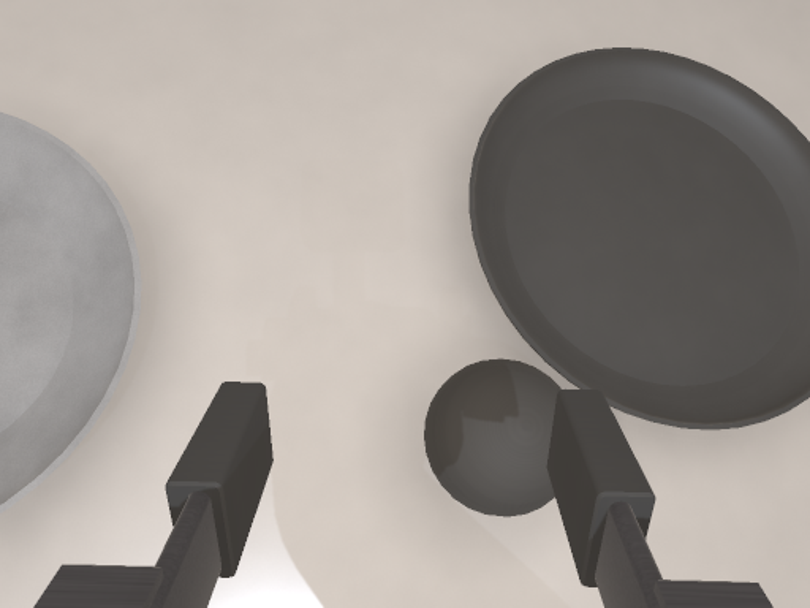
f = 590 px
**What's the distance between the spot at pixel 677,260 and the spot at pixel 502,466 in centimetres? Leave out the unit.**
18.1

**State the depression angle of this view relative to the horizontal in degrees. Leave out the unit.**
70

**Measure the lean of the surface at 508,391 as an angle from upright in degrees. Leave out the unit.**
64

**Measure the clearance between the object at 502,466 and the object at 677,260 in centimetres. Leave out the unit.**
1.4

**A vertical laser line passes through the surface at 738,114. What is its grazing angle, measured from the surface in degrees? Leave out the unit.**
58

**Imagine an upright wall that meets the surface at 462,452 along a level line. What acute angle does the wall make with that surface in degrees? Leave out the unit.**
42

